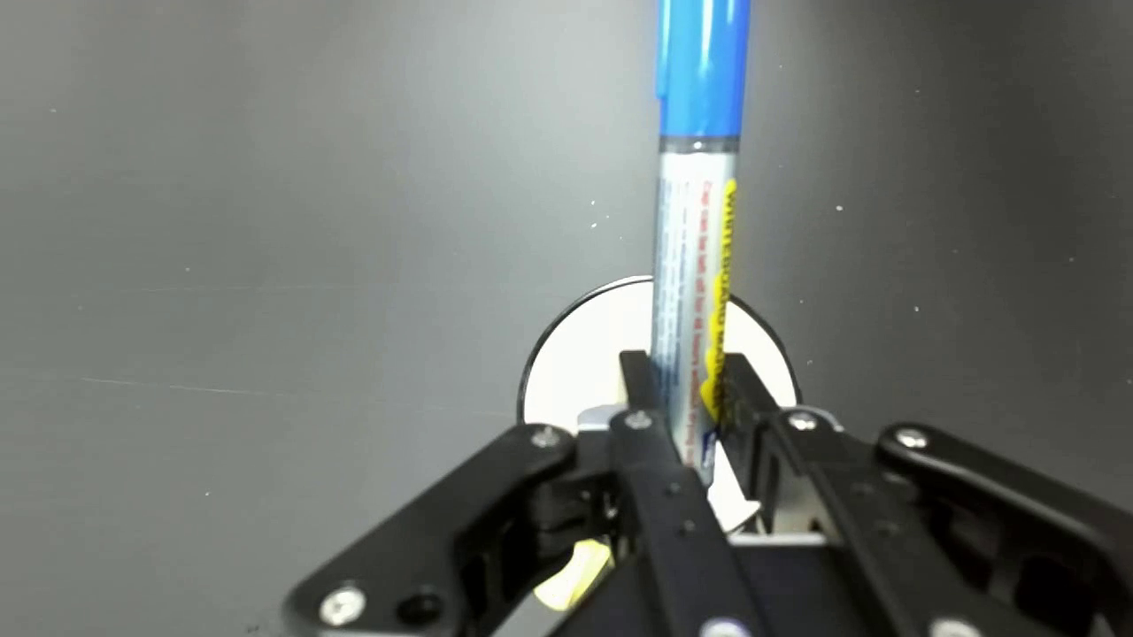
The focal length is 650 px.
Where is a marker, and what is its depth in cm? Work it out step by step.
Position in the image: (696, 238)
Edge pixels: (655, 238), (731, 241)
Apparent size = √((731 - 655)² + (241 - 238)²) = 76 px
Real size ≈ 1.7 cm
Distance = focal length × real size / apparent size = 650 × 1.7 / 76 = 14.5 cm
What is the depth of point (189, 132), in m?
0.400
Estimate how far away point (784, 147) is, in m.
0.331
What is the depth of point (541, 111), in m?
0.361
